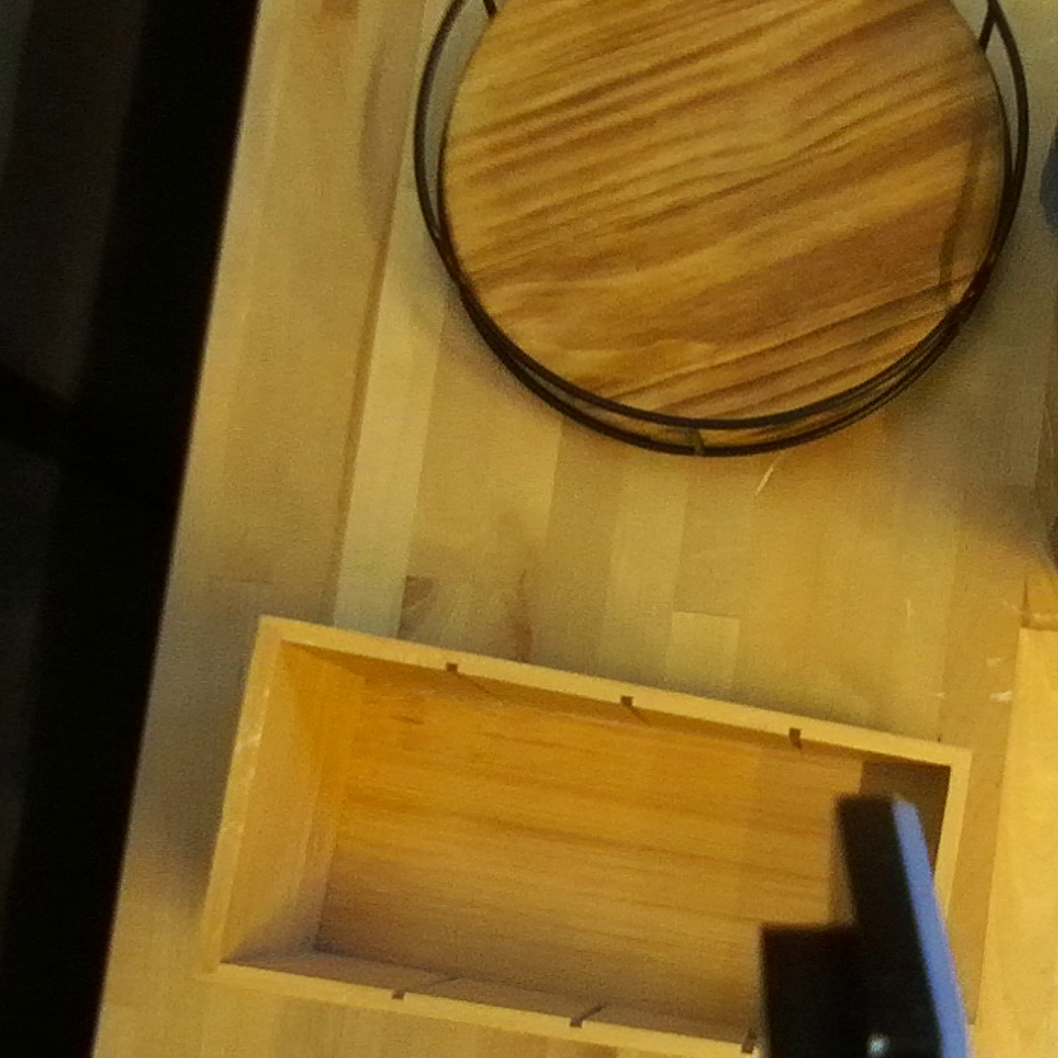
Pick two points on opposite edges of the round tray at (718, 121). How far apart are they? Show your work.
True size ~ 24.8 cm
Opposite edges: (415, 175), (1022, 175)
Size in the image = 1022 - 415 = 607 px
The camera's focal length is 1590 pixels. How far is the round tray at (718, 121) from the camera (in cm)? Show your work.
Distance = focal length * true size / size in the image = 1590 * 24.8 / 607 = 65.0 cm
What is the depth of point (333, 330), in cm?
67.3
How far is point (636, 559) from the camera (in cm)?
65.5
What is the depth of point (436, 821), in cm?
64.2
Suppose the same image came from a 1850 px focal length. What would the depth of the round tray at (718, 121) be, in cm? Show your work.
Distance = focal length * true size / size in the image = 1850 * 24.8 / 607 = 75.6 cm
